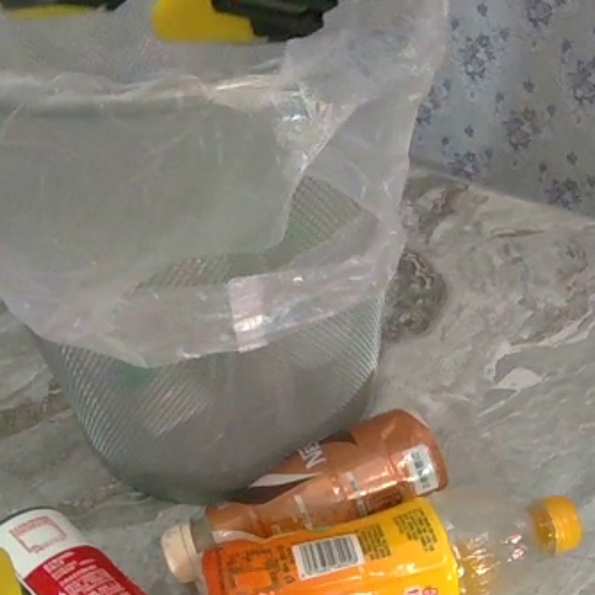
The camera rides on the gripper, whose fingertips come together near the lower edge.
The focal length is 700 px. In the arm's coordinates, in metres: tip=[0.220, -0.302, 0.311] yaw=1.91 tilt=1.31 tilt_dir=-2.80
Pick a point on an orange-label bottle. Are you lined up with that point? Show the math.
Orange-label bottle: pixel (298, 592)
Where the gripper would land, going straight down: below the picture
Gap right in the picture ≈ -0.036 m
Gap up in the picture ≈ 0.123 m
Picture right, in the arm's axes = (cos(yaw), sin(yaw)) = (cos(1.91), sin(1.91)) = (-0.333, 0.943)
Picture up, in the arm's axes = (-sin(yaw), cos(yaw)) = (-0.943, -0.333)
Move = gap right × picture right + gap up × picture up = -0.036 × (-0.333, 0.943) + 0.123 × (-0.943, -0.333) = (-0.104, -0.075) m
New position = tip + move = (0.220, -0.302) + (-0.104, -0.075) = (0.116, -0.377) m
Length of the move = √((-0.104)² + (-0.075)²) = 0.128 m
Lined up (within 0.02 m)? 0.128 ≥ 0.02, so no
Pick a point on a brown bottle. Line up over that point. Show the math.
Brown bottle: pixel (369, 467)
Where the gripper would land, going straight down: below the picture
Gap right in the picture ≈ -0.002 m
Gap up in the picture ≈ 0.196 m
Picture right, in the arm's axes = (cos(yaw), sin(yaw)) = (cos(1.91), sin(1.91)) = (-0.333, 0.943)
Picture up, in the arm's axes = (-sin(yaw), cos(yaw)) = (-0.943, -0.333)
Move = gap right × picture right + gap up × picture up = -0.002 × (-0.333, 0.943) + 0.196 × (-0.943, -0.333) = (-0.184, -0.067) m
New position = tip + move = (0.220, -0.302) + (-0.184, -0.067) = (0.036, -0.369) m
Length of the move = √((-0.184)² + (-0.067)²) = 0.196 m
Lined up before the move (within 0.02 m)? 0.196 ≥ 0.02, so no
